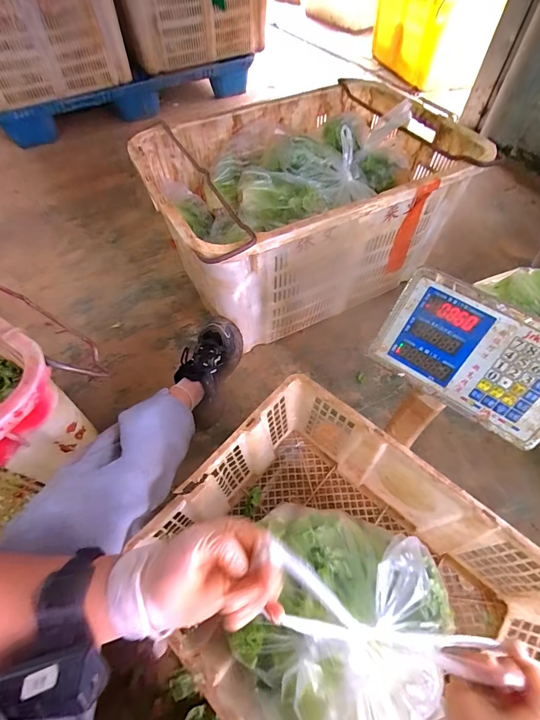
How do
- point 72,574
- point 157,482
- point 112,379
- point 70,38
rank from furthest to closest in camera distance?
point 70,38
point 112,379
point 157,482
point 72,574

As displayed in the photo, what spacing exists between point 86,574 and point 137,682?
42.1 cm

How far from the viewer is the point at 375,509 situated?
1.887 feet

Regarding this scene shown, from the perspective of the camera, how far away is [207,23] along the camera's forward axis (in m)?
1.445

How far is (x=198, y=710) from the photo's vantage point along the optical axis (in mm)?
507

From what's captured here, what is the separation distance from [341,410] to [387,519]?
0.219 m

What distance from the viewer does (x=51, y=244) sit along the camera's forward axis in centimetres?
111.6

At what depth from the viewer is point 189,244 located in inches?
21.98

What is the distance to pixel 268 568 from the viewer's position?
249 millimetres

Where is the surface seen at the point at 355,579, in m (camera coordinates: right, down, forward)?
(0.098, 0.251, 0.388)

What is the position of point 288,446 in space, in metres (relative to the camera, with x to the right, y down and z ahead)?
(0.035, 0.163, 0.635)

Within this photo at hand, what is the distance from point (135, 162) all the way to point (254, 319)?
15.95 inches

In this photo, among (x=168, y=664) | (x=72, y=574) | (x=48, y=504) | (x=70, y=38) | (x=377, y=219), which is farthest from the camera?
(x=70, y=38)

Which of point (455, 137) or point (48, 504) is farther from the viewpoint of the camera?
point (455, 137)

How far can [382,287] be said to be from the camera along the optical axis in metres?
0.882

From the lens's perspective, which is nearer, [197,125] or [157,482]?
[157,482]

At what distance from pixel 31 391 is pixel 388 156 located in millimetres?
890

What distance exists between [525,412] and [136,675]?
27.03 inches

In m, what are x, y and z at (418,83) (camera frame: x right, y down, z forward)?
(0.729, -1.359, 1.669)

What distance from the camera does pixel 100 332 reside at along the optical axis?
2.956 feet

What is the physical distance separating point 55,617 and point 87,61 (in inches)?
64.57

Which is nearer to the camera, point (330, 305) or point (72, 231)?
point (330, 305)

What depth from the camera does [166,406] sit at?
58.8cm
